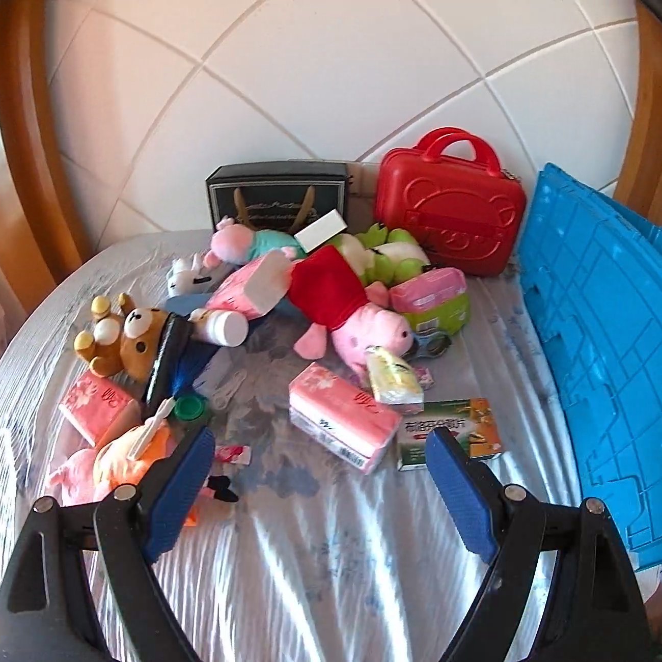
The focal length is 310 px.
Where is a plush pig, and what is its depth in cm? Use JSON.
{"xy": [325, 288], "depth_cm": 38.4}
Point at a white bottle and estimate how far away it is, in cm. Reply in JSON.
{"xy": [217, 327], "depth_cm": 36.2}
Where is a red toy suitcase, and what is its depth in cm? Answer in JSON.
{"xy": [464, 208], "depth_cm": 48.5}
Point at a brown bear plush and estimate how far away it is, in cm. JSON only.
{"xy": [124, 341], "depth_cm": 36.9}
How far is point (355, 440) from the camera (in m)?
0.298
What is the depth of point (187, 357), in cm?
36.7
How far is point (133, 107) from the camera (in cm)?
49.1
